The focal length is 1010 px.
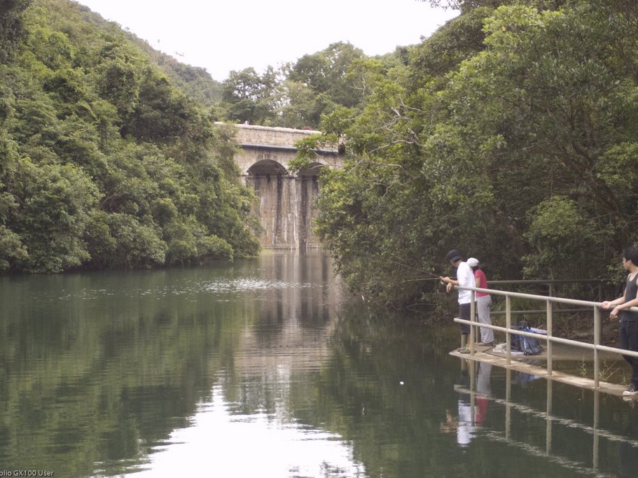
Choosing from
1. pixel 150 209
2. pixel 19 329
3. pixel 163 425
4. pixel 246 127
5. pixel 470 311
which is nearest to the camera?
pixel 163 425

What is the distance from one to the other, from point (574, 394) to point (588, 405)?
0.70 meters

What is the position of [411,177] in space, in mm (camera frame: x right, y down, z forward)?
(1854, -1236, 20165)

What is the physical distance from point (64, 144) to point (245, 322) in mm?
25369

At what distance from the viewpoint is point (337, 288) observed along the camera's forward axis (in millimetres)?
30998

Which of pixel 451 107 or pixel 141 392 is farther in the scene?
pixel 451 107

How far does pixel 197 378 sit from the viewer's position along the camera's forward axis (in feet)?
44.8

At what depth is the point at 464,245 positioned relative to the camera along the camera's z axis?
19.3 meters

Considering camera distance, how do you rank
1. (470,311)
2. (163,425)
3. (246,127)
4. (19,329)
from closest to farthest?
(163,425) < (470,311) < (19,329) < (246,127)

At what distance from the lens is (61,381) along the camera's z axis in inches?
523

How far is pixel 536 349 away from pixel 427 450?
18.5 feet

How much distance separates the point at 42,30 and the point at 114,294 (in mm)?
24579

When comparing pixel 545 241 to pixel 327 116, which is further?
pixel 327 116

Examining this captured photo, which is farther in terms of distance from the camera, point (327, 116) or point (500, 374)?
point (327, 116)

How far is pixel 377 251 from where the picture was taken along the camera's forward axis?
22480 mm

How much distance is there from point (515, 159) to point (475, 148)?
28.2 inches

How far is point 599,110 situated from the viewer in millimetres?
15312

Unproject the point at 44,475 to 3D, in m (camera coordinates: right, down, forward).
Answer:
(-2.24, 1.93, 8.20)

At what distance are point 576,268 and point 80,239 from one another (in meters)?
28.6

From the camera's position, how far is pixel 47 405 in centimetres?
1147

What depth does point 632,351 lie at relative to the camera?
35.1ft

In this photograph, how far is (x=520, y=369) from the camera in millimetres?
13373

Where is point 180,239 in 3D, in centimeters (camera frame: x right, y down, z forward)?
(-669, 3, 4853)
